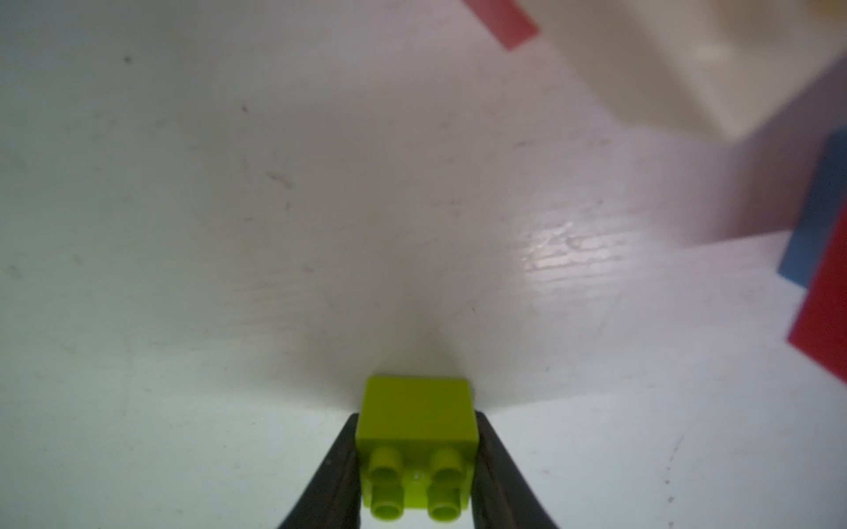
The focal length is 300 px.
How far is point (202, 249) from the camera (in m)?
0.078
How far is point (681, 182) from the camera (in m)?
0.062
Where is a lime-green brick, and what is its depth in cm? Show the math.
Position in the image: (416, 430)
Edge pixels: (357, 447), (476, 450)
Apparent size = sqrt((476 - 357)^2 + (450 - 447)^2) = 119 px
Actual size ≈ 3.2 cm
Depth = focal length * actual size / apparent size = 300 * 3.2 / 119 = 8.1 cm
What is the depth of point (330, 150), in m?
0.066
